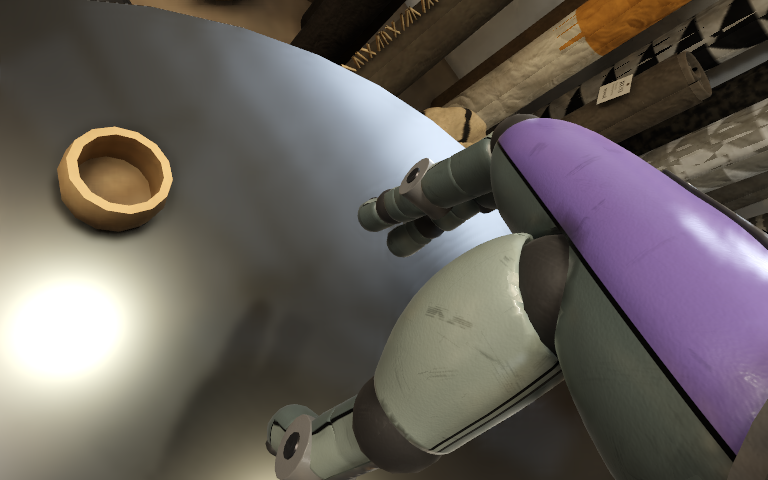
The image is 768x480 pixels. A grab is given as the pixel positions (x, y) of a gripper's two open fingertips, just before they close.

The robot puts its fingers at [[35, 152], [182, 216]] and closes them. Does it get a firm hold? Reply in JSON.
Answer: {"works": true}

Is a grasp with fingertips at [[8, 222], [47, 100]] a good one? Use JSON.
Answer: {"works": false, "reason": "slips"}

